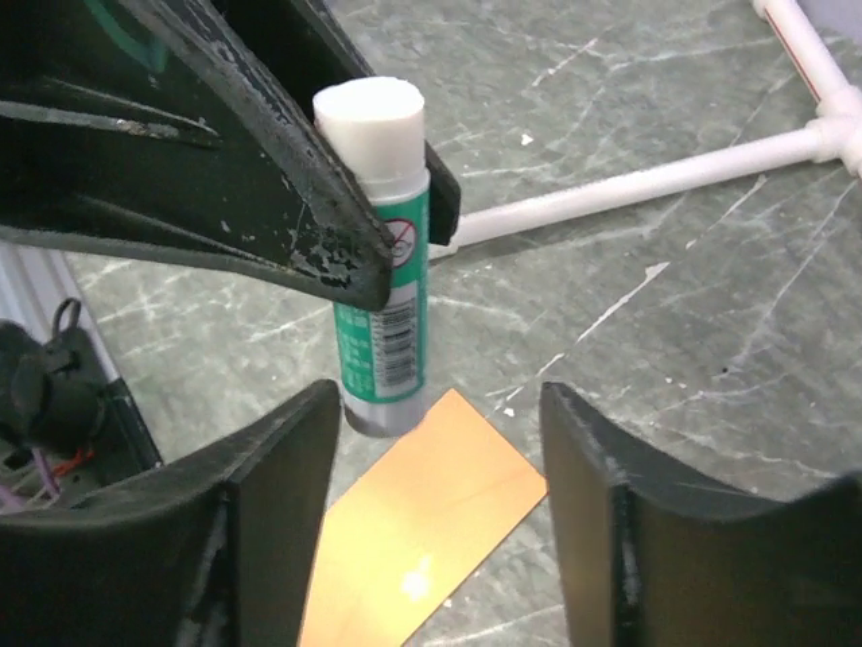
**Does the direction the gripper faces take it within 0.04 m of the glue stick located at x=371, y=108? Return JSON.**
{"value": false}

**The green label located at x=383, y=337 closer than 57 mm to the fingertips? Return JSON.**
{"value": true}

